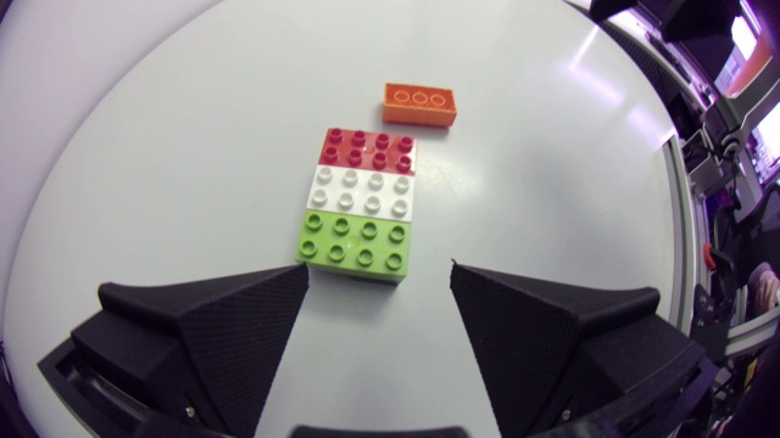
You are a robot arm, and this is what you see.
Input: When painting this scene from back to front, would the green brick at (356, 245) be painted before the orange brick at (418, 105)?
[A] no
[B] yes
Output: [A] no
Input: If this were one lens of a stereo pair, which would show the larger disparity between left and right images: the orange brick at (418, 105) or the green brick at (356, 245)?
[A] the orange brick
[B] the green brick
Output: [B] the green brick
